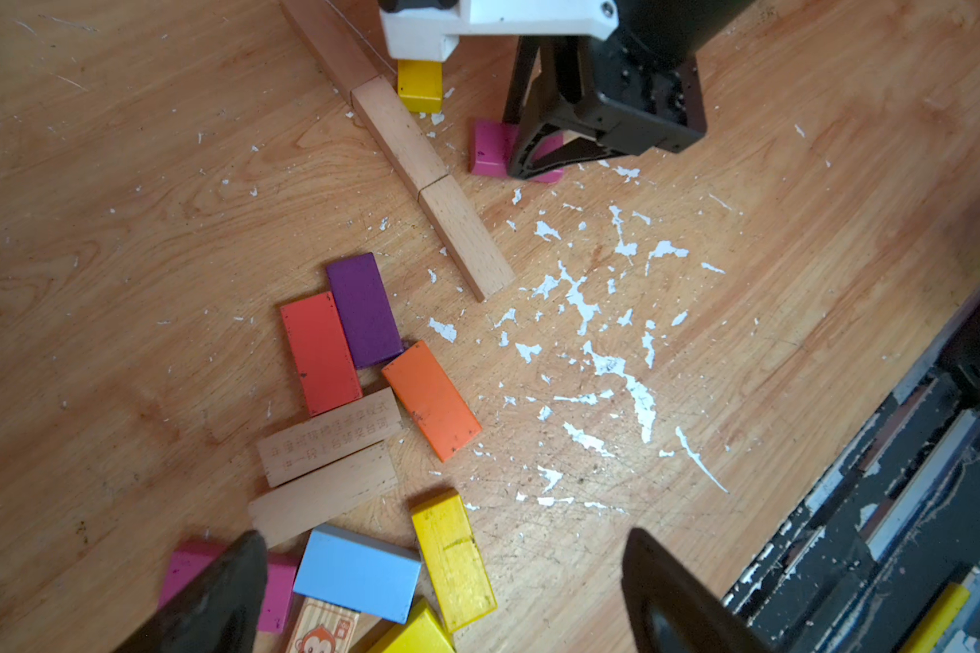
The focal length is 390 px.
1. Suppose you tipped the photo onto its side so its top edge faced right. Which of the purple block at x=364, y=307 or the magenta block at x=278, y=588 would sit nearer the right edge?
The purple block.
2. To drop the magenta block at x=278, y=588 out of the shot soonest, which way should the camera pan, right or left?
Right.
